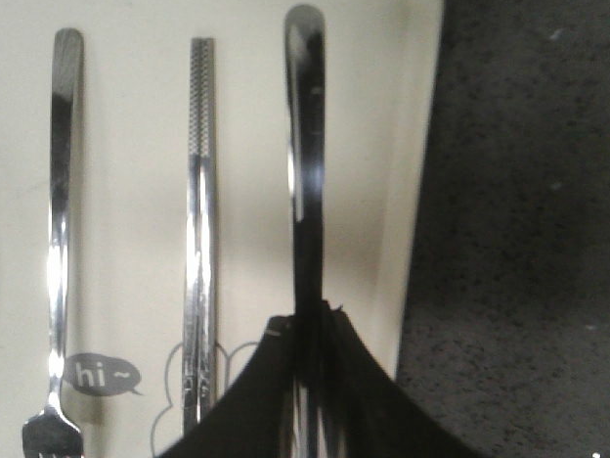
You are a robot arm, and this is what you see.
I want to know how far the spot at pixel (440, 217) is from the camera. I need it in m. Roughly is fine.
about 0.18 m
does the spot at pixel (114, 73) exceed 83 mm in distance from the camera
yes
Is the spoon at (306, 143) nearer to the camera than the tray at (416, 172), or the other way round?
the spoon
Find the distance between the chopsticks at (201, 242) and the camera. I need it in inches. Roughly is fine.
about 7 in
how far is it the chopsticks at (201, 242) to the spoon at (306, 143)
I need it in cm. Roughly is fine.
about 8 cm
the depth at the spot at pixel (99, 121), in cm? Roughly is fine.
about 17 cm
